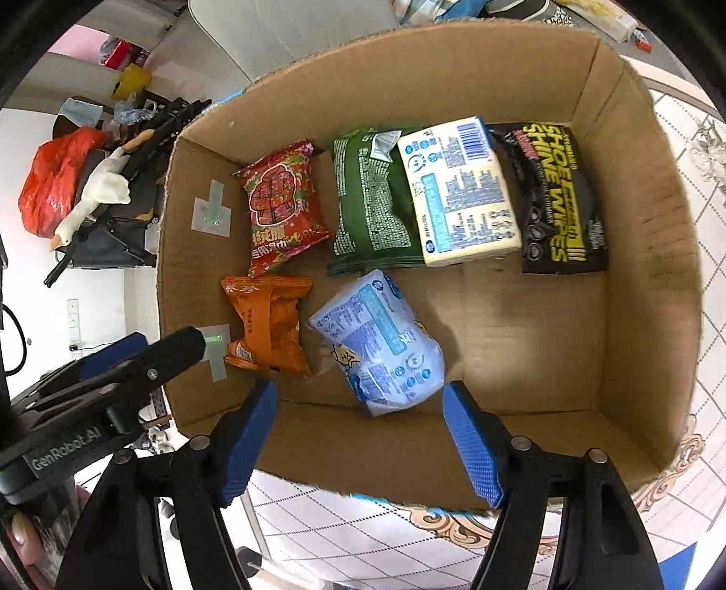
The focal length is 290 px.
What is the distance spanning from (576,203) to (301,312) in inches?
8.80

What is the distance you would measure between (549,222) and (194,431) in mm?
278

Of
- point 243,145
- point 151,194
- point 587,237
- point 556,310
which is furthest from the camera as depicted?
point 151,194

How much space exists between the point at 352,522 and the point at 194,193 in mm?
341

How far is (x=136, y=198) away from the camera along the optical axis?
1.162 metres

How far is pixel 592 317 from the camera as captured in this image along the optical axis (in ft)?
0.509

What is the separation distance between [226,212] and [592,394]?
317 millimetres

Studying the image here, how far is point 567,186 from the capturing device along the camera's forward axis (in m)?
0.150

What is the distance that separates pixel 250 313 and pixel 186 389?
0.242ft

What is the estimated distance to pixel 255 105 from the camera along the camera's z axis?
159 mm

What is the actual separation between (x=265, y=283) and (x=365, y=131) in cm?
13.6

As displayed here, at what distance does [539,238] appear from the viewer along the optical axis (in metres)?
0.159

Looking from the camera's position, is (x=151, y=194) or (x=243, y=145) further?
(x=151, y=194)

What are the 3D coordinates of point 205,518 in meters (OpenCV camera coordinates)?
(-0.035, 0.049, 0.042)

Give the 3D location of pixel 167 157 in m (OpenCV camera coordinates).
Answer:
(-1.099, -0.800, 1.225)

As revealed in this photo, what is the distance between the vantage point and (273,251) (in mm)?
208

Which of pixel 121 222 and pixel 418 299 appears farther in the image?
pixel 121 222

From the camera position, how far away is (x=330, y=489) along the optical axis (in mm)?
128

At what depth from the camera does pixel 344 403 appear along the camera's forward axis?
0.725ft

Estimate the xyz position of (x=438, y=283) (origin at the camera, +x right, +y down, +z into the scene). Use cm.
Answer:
(5.3, -0.8, 19.7)

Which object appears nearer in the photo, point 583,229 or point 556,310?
point 583,229

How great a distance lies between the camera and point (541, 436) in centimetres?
14.2

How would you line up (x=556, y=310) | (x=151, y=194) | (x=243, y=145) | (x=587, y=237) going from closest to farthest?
(x=587, y=237), (x=556, y=310), (x=243, y=145), (x=151, y=194)
